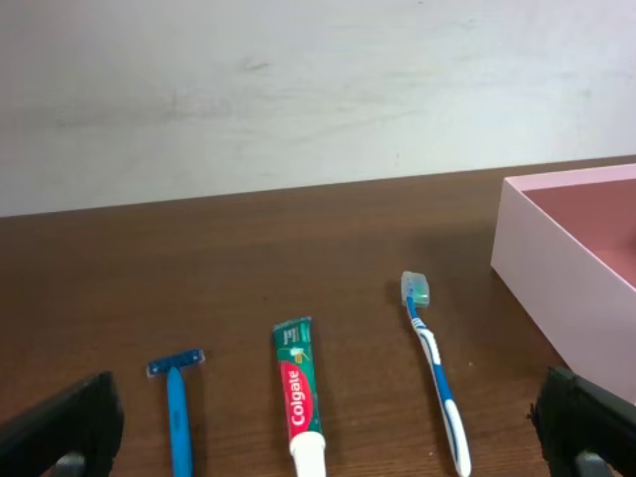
| which closer to hand, the toothpaste tube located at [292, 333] or the blue toothbrush located at [415, 285] | The toothpaste tube |
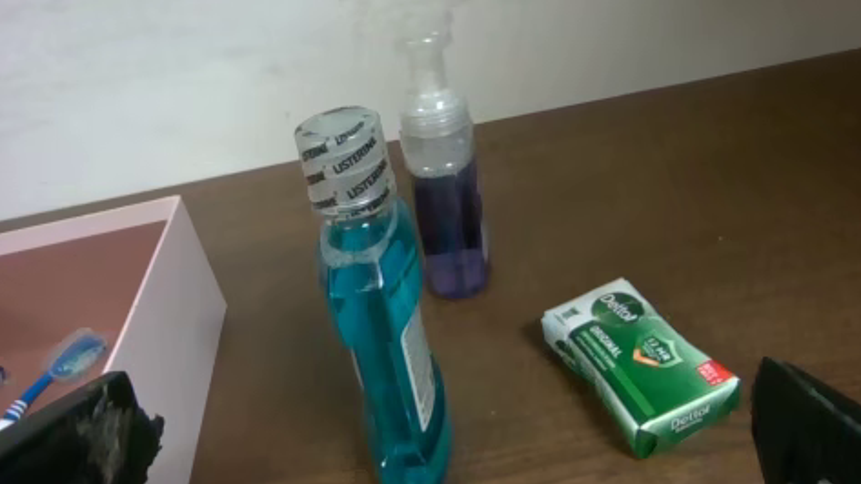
| which closer to hand, the blue toothbrush located at [81, 352] or the mouthwash bottle located at [372, 272] | The mouthwash bottle |
